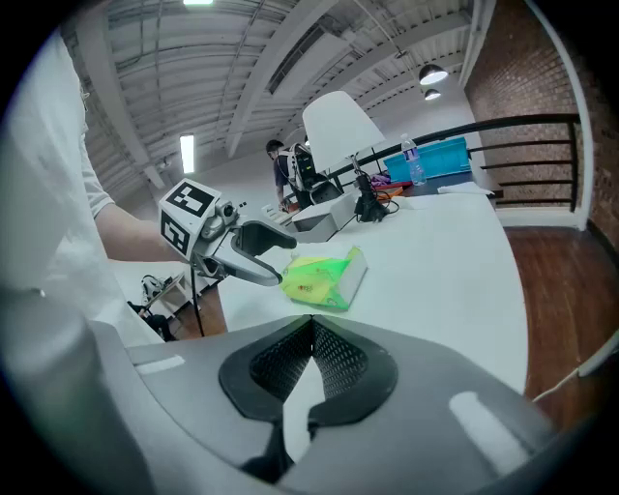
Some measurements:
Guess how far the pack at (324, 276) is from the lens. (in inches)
7.7
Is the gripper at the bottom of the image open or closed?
Slightly open
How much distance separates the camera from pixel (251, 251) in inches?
10.3
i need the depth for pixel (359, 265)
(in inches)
9.3
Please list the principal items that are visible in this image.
Grippers, white table, green and white package, lamp, plastic bottle, blue container, black railing, people
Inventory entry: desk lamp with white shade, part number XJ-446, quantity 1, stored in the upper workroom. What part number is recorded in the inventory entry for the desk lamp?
The recorded part number is XJ-446.
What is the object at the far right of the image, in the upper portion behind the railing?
It is a brick wall.
